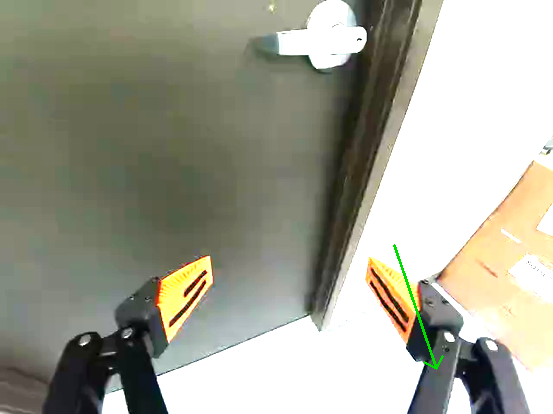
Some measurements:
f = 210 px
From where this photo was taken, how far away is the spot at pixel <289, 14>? That's 10.5 inches.
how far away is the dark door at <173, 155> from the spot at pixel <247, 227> Somewhere around 8.1 inches.
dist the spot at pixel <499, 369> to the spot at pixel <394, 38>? It comes to 14.6 inches.
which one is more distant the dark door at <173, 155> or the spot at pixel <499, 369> The dark door at <173, 155> sits farther back.
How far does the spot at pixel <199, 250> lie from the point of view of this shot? 17.5 inches, roughly.
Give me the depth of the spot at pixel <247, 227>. I'd estimate 18.0 inches.
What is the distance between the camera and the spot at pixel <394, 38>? That's 10.9 inches.
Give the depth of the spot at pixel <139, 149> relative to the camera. Looks like 11.5 inches.
